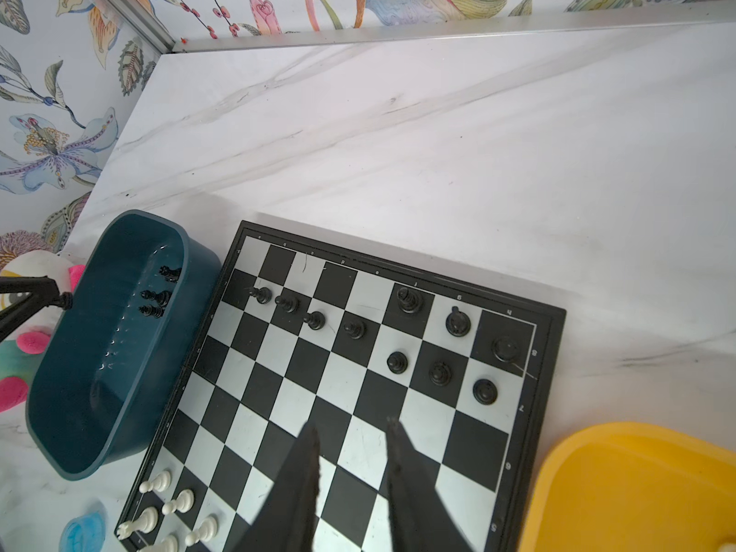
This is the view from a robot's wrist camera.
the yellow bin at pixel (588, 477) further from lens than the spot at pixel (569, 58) no
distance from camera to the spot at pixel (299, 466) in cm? 7.4 cm
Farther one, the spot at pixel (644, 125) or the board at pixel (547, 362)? the spot at pixel (644, 125)
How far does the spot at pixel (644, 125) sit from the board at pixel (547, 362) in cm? 19.6 cm
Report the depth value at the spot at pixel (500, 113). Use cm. 29.6 cm
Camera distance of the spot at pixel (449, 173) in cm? 29.8 cm
